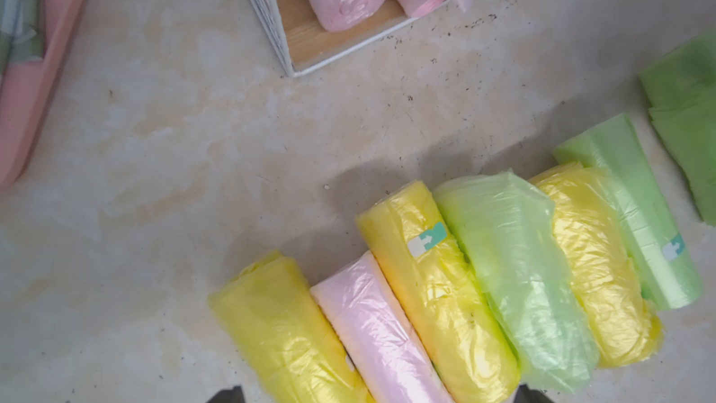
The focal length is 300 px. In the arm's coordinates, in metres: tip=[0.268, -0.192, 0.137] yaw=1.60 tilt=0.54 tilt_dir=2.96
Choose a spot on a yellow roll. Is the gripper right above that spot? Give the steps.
Yellow roll: pixel (265, 308)
Spot straight below the gripper: (352, 328)
Offset right in the picture ≈ -0.050 m
Offset up in the picture ≈ 0.013 m
Picture right, in the arm's axes = (cos(yaw), sin(yaw)) = (cos(1.60), sin(1.60)) = (-0.029, 1.000)
Picture up, in the arm's axes = (-sin(yaw), cos(yaw)) = (-1.000, -0.029)
Move = offset right * picture right + offset up * picture up = -0.050 * (-0.029, 1.000) + 0.013 * (-1.000, -0.029) = (-0.012, -0.050) m
New position = tip + move = (0.268, -0.192) + (-0.012, -0.050) = (0.256, -0.242) m
Length of the move = sqrt((-0.012)^2 + (-0.050)^2) = 0.051 m
Lined up (within 0.02 m)? 0.051 >= 0.02, so no
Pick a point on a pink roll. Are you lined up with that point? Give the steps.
Pink roll: pixel (358, 302)
Spot straight below the gripper: (352, 328)
Offset right in the picture ≈ 0.003 m
Offset up in the picture ≈ 0.014 m
Picture right, in the arm's axes = (cos(yaw), sin(yaw)) = (cos(1.60), sin(1.60)) = (-0.029, 1.000)
Picture up, in the arm's axes = (-sin(yaw), cos(yaw)) = (-1.000, -0.029)
Move = offset right * picture right + offset up * picture up = 0.003 * (-0.029, 1.000) + 0.014 * (-1.000, -0.029) = (-0.014, 0.003) m
New position = tip + move = (0.268, -0.192) + (-0.014, 0.003) = (0.254, -0.189) m
Length of the move = sqrt((-0.014)^2 + 0.003^2) = 0.014 m
Lined up (within 0.02 m)? 0.014 < 0.02, so yes
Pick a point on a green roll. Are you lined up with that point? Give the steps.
Green roll: pixel (607, 147)
Spot straight below the gripper: (352, 328)
Offset right in the picture ≈ 0.168 m
Offset up in the picture ≈ 0.106 m
Picture right, in the arm's axes = (cos(yaw), sin(yaw)) = (cos(1.60), sin(1.60)) = (-0.029, 1.000)
Picture up, in the arm's axes = (-sin(yaw), cos(yaw)) = (-1.000, -0.029)
Move = offset right * picture right + offset up * picture up = 0.168 * (-0.029, 1.000) + 0.106 * (-1.000, -0.029) = (-0.111, 0.165) m
New position = tip + move = (0.268, -0.192) + (-0.111, 0.165) = (0.157, -0.027) m
Length of the move = sqrt((-0.111)^2 + 0.165^2) = 0.199 m
Lined up (within 0.02 m)? 0.199 >= 0.02, so no
